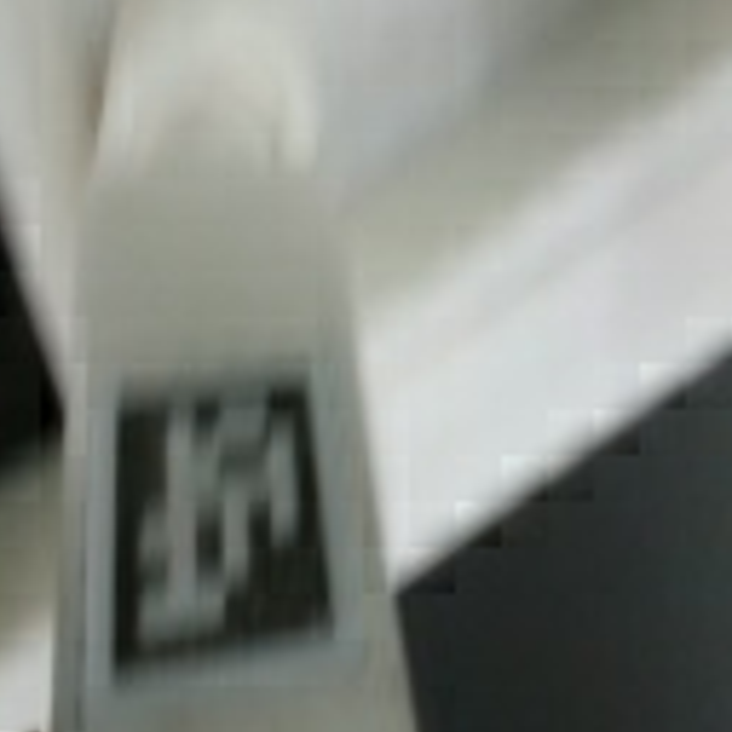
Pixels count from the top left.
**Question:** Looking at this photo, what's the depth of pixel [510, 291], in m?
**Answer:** 0.145m.

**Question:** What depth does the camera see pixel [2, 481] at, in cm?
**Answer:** 17.1cm.

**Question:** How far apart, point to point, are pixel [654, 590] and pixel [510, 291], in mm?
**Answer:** 82mm.

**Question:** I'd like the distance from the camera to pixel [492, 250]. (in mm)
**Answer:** 144mm.

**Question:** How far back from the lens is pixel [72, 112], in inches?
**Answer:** 5.8in.

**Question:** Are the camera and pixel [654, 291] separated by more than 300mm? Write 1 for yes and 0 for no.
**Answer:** 0

